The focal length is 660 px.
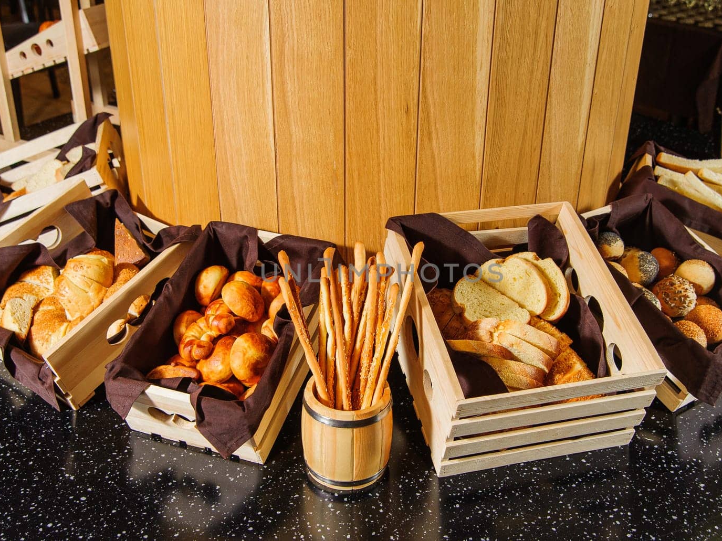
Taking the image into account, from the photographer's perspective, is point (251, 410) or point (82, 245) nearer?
point (251, 410)

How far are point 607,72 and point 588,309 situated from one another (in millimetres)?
514

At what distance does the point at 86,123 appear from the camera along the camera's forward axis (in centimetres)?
184

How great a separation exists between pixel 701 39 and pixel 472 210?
1.96 metres

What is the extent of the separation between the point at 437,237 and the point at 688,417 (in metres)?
0.61

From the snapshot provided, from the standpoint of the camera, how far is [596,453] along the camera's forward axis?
1.19 metres

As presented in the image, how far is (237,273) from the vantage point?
135 cm

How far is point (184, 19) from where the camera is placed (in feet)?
4.21

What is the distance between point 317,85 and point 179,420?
2.21 ft

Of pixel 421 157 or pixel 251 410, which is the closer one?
pixel 251 410

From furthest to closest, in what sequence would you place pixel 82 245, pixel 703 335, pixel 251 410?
pixel 82 245 > pixel 703 335 > pixel 251 410

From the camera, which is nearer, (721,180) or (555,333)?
(555,333)

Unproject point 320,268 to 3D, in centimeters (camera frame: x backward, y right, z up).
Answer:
(-137, -8, 0)

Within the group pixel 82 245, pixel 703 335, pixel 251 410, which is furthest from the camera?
pixel 82 245

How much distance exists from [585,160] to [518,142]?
0.19m

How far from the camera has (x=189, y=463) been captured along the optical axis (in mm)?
1169

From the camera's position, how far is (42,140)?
196 centimetres

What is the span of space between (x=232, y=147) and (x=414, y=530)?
82 centimetres

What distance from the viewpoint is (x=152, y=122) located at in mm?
1445

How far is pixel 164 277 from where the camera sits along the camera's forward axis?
142cm

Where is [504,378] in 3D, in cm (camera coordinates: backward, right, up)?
(-113, 25, -19)

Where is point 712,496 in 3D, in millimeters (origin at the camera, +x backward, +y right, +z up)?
(-1120, 604, -389)

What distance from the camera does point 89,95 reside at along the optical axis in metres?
2.18
